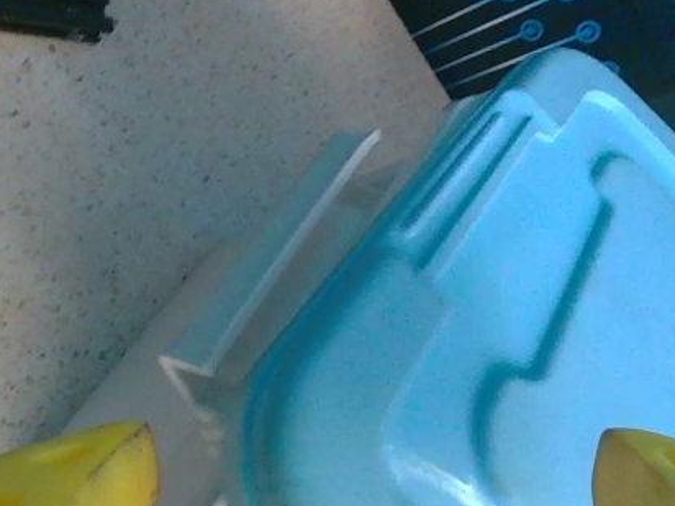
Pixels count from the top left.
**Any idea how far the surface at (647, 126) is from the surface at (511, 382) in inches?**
5.8 inches

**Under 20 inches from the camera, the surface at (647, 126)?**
yes

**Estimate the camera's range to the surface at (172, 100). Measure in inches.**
13.6 inches

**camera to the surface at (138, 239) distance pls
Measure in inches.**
12.6 inches

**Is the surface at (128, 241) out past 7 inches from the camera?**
yes

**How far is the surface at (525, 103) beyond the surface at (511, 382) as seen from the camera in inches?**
2.4 inches

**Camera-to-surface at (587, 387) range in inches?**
6.7 inches

